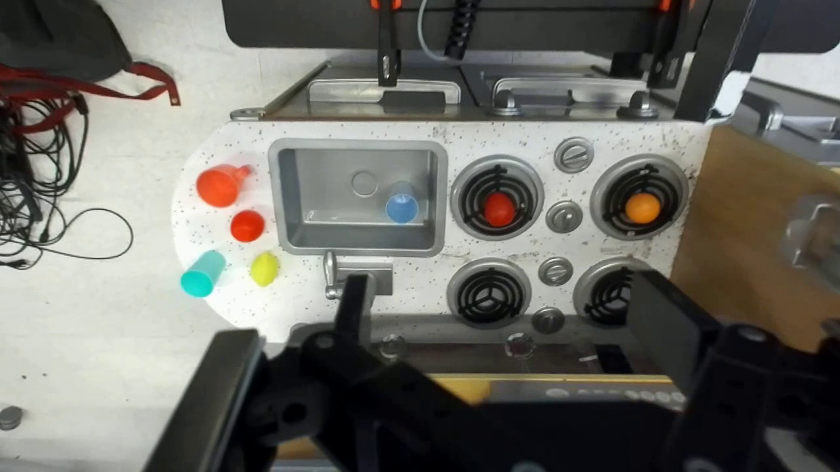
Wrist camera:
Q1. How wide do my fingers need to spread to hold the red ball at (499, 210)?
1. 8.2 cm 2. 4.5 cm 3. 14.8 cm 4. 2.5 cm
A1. 2

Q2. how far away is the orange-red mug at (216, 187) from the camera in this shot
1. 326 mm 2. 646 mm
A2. 2

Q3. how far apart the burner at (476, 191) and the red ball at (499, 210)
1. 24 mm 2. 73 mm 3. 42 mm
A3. 3

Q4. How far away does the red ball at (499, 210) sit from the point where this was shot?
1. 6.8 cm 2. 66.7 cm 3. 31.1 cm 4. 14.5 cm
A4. 2

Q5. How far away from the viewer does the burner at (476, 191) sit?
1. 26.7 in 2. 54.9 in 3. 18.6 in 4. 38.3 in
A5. 1

